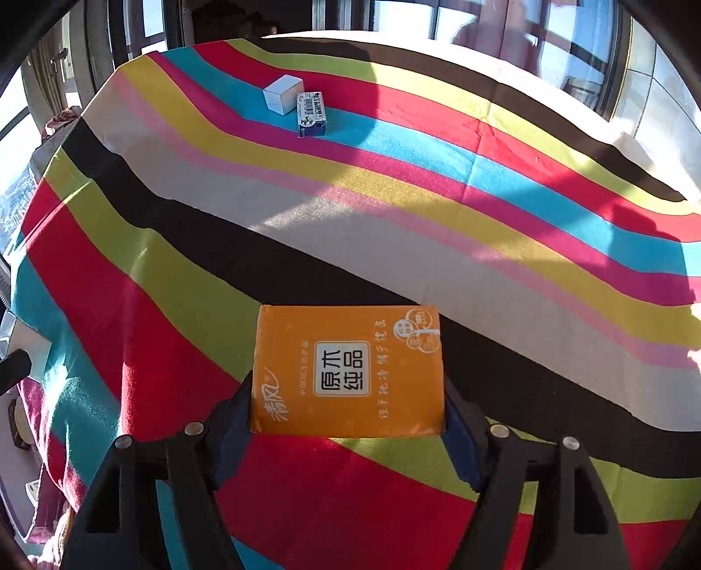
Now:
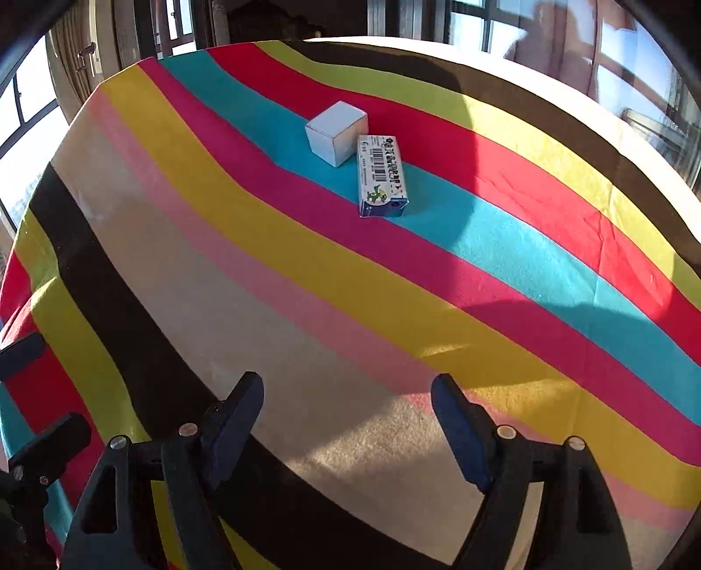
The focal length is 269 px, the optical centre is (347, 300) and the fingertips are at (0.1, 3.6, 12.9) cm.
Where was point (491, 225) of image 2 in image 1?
[387, 133]
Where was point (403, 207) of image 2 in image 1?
[324, 127]
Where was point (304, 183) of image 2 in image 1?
[262, 125]
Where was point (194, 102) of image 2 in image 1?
[188, 80]
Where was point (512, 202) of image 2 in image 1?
[403, 120]
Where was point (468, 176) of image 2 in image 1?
[371, 109]
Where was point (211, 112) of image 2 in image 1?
[199, 87]
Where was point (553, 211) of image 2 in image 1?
[437, 122]
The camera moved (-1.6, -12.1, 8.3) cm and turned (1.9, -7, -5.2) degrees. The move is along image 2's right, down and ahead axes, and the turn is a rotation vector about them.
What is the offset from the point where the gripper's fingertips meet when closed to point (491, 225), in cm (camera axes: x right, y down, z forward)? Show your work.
In image 1: (387, 133)
Lens distortion: too large to triangulate
Estimated depth ≈ 17.9 cm
Right of the camera ≈ 11.1 cm
Down from the camera ≈ -5.7 cm
Offset = (right, down, depth) - fingertips = (11.1, -5.7, 17.9) - (0.1, 3.6, 12.9) = (11.0, -9.3, 5.0) cm
Would the fingertips close on that exact spot? no
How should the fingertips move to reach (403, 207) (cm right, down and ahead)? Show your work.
In image 1: (324, 127)
Lens distortion: too large to triangulate
Estimated depth ≈ 18.3 cm
Right of the camera ≈ 4.0 cm
Down from the camera ≈ -6.7 cm
Offset = (right, down, depth) - fingertips = (4.0, -6.7, 18.3) - (0.1, 3.6, 12.9) = (3.9, -10.3, 5.4) cm
Would the fingertips close on that exact spot? no
